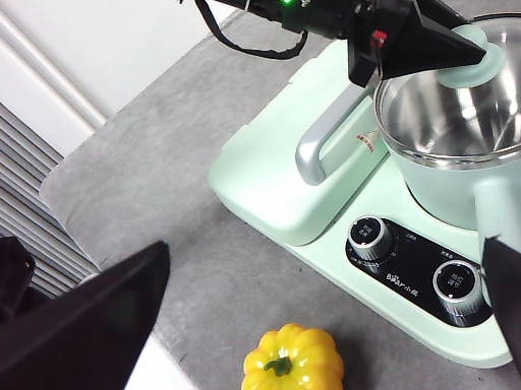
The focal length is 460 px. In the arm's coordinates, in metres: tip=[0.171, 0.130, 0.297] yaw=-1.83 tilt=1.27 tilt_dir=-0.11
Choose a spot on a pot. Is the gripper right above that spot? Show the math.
Pot: pixel (520, 176)
Going straight down, the gripper lands: below the image
Offset right in the image ≈ 0.073 m
Offset up in the image ≈ 0.151 m
Image right, in the arm's axes = (cos(yaw), sin(yaw)) = (cos(-1.83), sin(-1.83)) = (-0.256, -0.967)
Image up, in the arm's axes = (-sin(yaw), cos(yaw)) = (0.967, -0.256)
Move = offset right × image right + offset up × image up = 0.073 × (-0.256, -0.967) + 0.151 × (0.967, -0.256) = (0.127, -0.109) m
Target = tip + move = (0.171, 0.130) + (0.127, -0.109) = (0.298, 0.021) m
Distance to move = √(0.127² + (-0.109)²) = 0.167 m
Lined up (within 0.02 m)? 0.167 ≥ 0.02, so no
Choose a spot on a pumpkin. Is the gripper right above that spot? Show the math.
Pumpkin: pixel (292, 361)
Going straight down, the gripper lands: below the image
Offset right in the image ≈ -0.129 m
Offset up in the image ≈ 0.088 m
Image right, in the arm's axes = (cos(yaw), sin(yaw)) = (cos(-1.83), sin(-1.83)) = (-0.256, -0.967)
Image up, in the arm's axes = (-sin(yaw), cos(yaw)) = (0.967, -0.256)
Move = offset right × image right + offset up × image up = -0.129 × (-0.256, -0.967) + 0.088 × (0.967, -0.256) = (0.118, 0.102) m
Target = tip + move = (0.171, 0.130) + (0.118, 0.102) = (0.289, 0.232) m
Distance to move = √(0.118² + 0.102²) = 0.156 m
Lined up (within 0.02 m)? 0.156 ≥ 0.02, so no
